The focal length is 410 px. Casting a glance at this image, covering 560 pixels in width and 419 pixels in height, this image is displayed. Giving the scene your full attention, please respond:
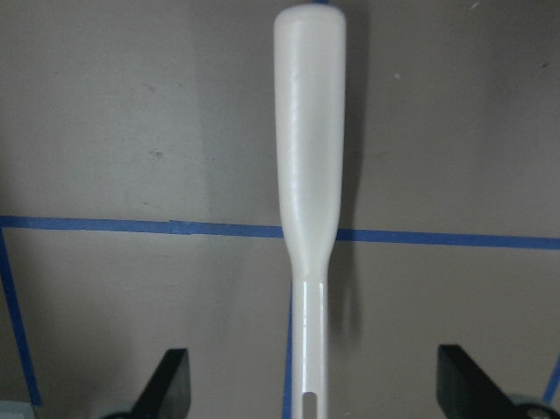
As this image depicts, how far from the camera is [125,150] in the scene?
13.13 inches

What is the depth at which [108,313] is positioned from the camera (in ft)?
1.257

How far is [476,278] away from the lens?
36.7cm

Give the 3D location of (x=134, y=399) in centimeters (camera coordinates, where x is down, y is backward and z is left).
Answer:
(19.3, -41.3, 14.7)

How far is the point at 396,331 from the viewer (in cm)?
38.7

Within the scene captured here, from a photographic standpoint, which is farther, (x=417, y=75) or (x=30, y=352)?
(x=30, y=352)

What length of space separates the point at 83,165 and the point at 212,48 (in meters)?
0.144

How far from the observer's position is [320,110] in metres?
0.257

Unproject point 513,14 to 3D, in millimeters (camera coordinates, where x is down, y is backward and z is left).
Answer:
(-146, -298, -175)

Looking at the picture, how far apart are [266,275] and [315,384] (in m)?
0.104

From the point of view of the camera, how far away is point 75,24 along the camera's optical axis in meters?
0.305

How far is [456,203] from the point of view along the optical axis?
34.6 centimetres

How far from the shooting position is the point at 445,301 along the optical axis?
37.6 cm

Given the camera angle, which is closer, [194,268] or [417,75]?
[417,75]

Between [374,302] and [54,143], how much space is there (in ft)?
1.016

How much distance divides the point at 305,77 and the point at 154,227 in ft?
0.615

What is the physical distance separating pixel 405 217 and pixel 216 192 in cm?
16.3

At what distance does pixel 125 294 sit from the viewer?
1.234 feet

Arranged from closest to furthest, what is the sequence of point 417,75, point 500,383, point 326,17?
1. point 326,17
2. point 417,75
3. point 500,383

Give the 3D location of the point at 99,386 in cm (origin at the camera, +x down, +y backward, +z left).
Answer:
(17.7, -40.9, 18.1)

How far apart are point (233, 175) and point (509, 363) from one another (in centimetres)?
32.7

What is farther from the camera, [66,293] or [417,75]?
[66,293]

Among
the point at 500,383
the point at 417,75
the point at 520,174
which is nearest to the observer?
the point at 417,75
